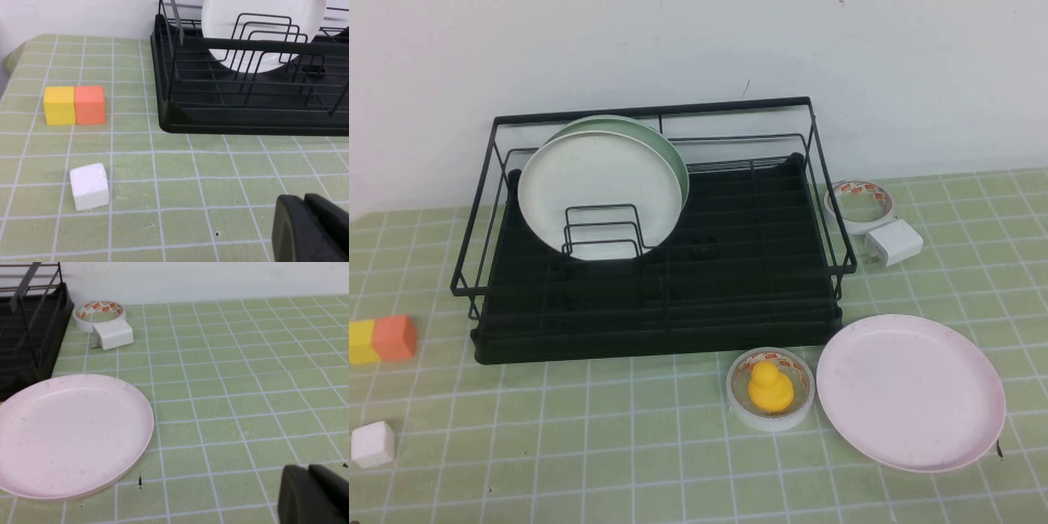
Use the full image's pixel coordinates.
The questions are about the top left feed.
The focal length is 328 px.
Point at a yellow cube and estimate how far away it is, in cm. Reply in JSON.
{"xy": [58, 105], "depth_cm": 40.5}
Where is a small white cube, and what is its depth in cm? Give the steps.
Position in the image: (90, 186)
Endpoints: (85, 166), (94, 207)
Apparent size = sqrt((94 - 85)^2 + (207 - 166)^2) = 42 px
True size ≈ 4.2 cm
Distance = focal length * true size / apparent size = 328 * 4.2 / 42 = 32.8 cm
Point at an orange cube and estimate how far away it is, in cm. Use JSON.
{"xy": [90, 104], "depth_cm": 41.1}
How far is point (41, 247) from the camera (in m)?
0.295
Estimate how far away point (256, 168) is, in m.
0.393
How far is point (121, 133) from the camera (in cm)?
42.2
